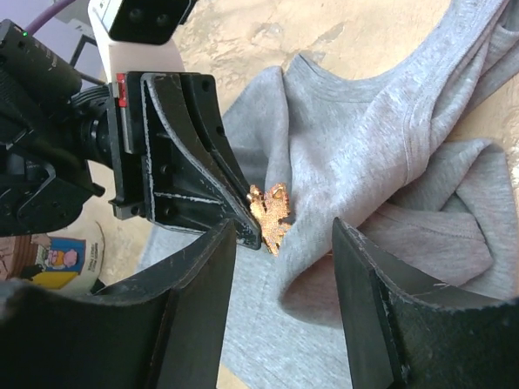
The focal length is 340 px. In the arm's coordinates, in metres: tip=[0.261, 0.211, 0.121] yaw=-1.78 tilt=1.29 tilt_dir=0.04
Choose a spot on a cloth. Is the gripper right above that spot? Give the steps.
Cloth: pixel (351, 144)
Where the gripper would land: (311, 233)
Error right in the picture: about 0.013 m
Error up in the picture: about 0.049 m
Picture right, in the arm's axes = (cos(yaw), sin(yaw)) = (cos(-1.78), sin(-1.78)) = (-0.208, -0.978)
Picture up, in the arm's axes = (-sin(yaw), cos(yaw)) = (0.978, -0.208)
Move = error right * picture right + error up * picture up = 0.013 * (-0.208, -0.978) + 0.049 * (0.978, -0.208) = (0.045, -0.023) m
Target = tip + move = (0.261, 0.211) + (0.045, -0.023) = (0.306, 0.188) m
Length of the move = sqrt(0.045^2 + (-0.023)^2) = 0.051 m
Lined up (within 0.02 m)? 0.051 >= 0.02, so no
